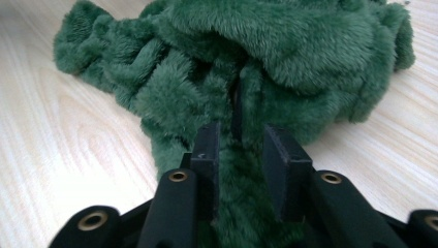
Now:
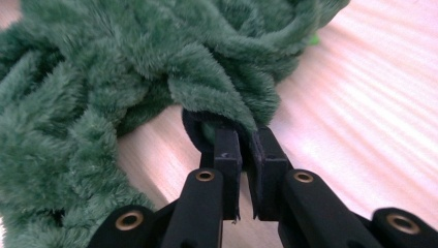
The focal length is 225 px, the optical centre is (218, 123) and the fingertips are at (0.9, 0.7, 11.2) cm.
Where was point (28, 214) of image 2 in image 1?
[169, 137]
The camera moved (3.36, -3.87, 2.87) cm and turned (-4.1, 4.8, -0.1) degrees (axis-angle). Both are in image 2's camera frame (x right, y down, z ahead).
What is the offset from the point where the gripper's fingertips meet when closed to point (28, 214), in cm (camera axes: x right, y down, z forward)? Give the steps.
Same point in image 1: (169, 137)
Lens distortion: small
With the camera's turn undone = (169, 137) rotated by (4.1, -4.8, 0.1) degrees = (149, 121)
Parallax in x = 149 - 28 = 121 px
Pixels from centre = 149 - 218 = -69 px
Depth = (focal length * move right - pixels from centre * move ahead) / parallax = (225 * 3.36 - (-69) * 2.87) / 121 = (756 - (-198.03)) / 121 = 954.03 / 121 = 7.9 cm
Right of the camera = (x - centre x) * depth / focal length = (28 - 218) * 7.9 / 225 = -6.7 cm
Down from the camera = (y - centre y) * depth / focal length = (214 - 123) * 7.9 / 225 = 3.2 cm
Offset = (right, down, depth) - fingertips = (-6.7, 3.2, 7.9) - (0.9, 0.7, 11.2) = (-7.6, 2.5, -3.3) cm
Between the fingers? no
